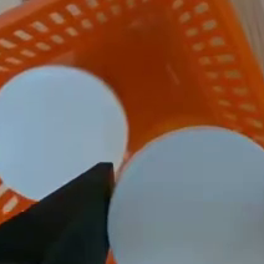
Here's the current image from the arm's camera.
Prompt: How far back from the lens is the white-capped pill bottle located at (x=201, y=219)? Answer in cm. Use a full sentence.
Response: The camera sees the white-capped pill bottle located at (x=201, y=219) at a depth of 9.3 centimetres.

